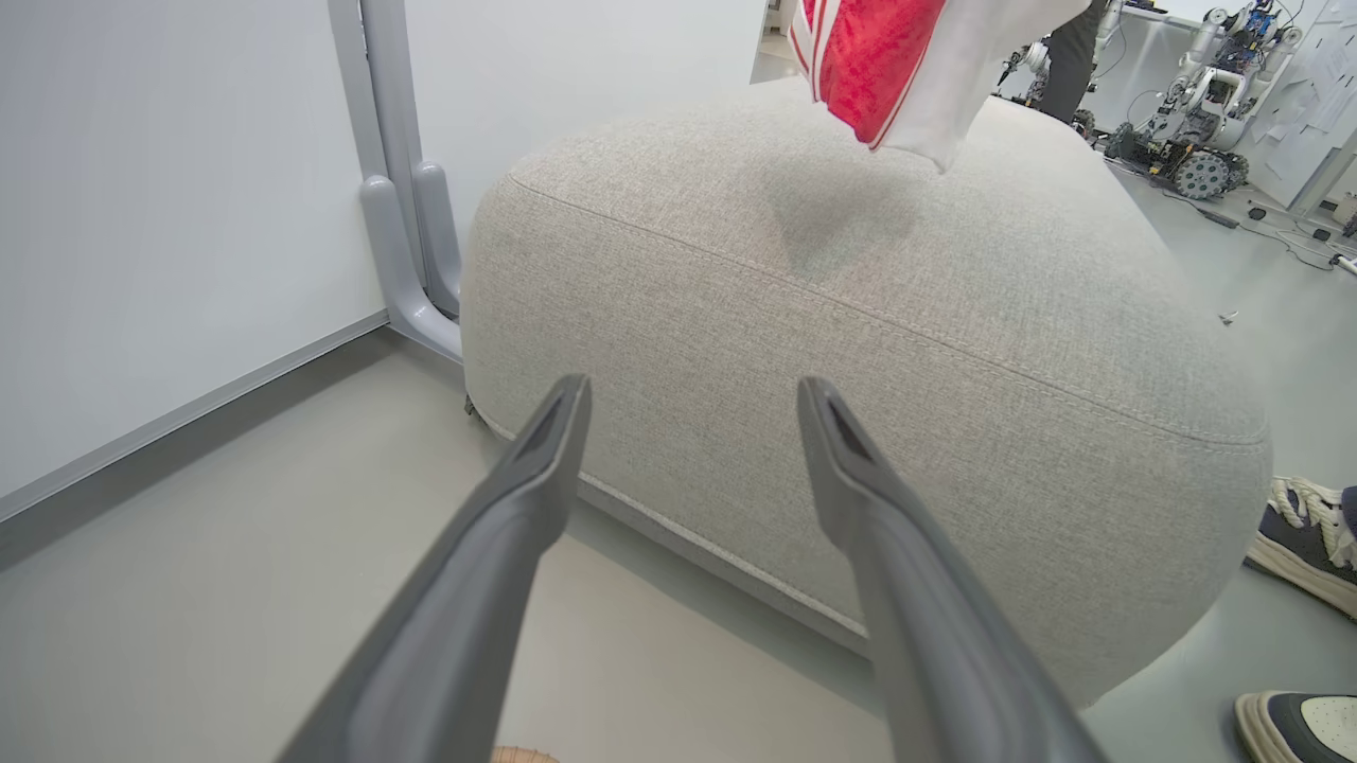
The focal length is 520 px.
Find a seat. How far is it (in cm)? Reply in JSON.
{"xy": [849, 317], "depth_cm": 28.5}
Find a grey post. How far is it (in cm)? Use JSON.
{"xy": [403, 211], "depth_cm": 58.5}
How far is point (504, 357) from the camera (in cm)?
39.6
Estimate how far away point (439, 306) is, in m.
0.672
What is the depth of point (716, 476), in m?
0.345
